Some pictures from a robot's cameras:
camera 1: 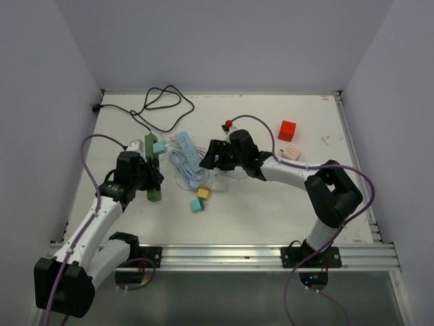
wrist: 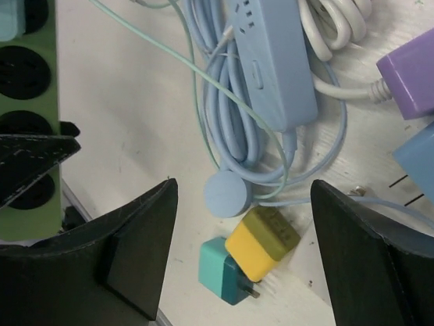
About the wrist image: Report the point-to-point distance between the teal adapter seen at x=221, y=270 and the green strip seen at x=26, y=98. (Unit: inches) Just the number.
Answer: 8
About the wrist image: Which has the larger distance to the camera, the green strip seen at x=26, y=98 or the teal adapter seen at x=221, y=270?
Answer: teal adapter
